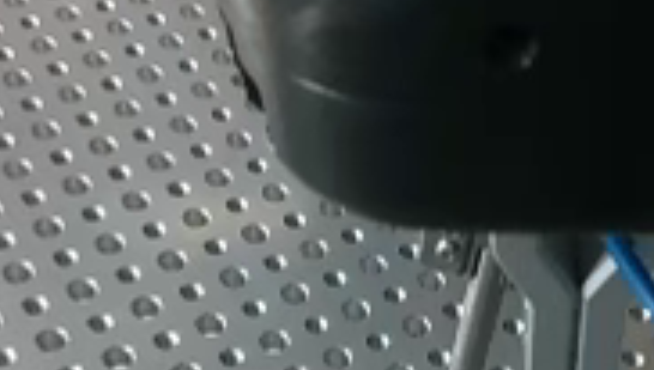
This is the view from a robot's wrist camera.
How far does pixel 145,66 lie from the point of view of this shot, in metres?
Approximately 0.422m.
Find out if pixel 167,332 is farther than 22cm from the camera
yes
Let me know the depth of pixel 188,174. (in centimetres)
It's about 38.4cm away.
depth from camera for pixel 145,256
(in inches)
Around 14.0in.
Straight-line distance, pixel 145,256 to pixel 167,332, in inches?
I'd say 1.2in.
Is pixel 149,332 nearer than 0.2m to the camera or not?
no
